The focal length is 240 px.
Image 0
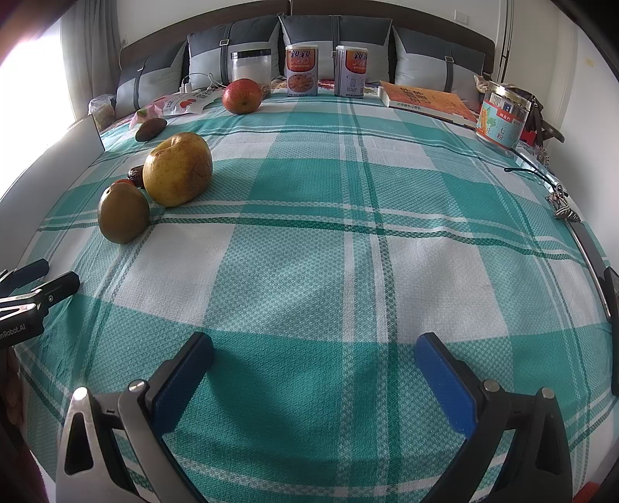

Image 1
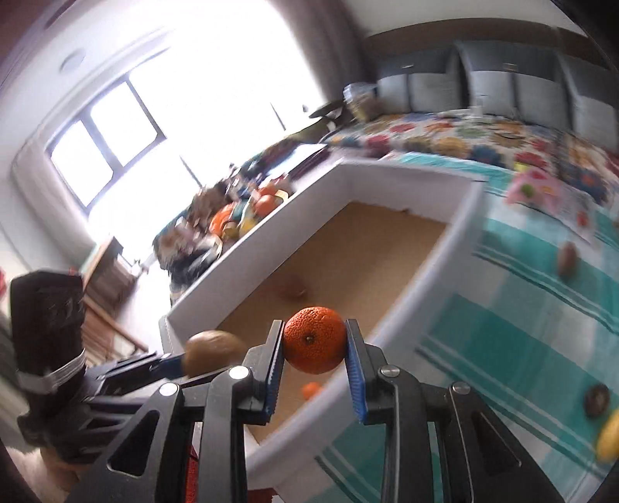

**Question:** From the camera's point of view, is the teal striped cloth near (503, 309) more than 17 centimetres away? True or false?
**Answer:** true

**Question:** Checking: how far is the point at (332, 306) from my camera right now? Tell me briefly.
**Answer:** Maybe 34.9 centimetres.

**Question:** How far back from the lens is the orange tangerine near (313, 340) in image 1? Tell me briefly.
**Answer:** Approximately 10.4 centimetres.

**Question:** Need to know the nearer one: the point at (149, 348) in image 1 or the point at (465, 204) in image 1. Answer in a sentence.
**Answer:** The point at (465, 204) in image 1 sits closer.

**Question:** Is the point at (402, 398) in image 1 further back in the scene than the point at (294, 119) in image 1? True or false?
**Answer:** false

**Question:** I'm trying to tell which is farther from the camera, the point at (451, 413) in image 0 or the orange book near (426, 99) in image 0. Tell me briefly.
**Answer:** Farther: the orange book near (426, 99) in image 0

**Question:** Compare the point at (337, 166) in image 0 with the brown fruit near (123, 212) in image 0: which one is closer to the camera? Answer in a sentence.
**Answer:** It looks like the brown fruit near (123, 212) in image 0 is nearer.

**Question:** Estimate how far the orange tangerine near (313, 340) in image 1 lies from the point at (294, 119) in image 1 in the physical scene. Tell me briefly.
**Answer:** About 358.7 centimetres.

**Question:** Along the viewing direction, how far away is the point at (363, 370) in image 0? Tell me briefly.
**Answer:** Estimated at 10.0 centimetres.

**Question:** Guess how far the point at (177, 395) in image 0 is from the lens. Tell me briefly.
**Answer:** 6.7 centimetres or so.

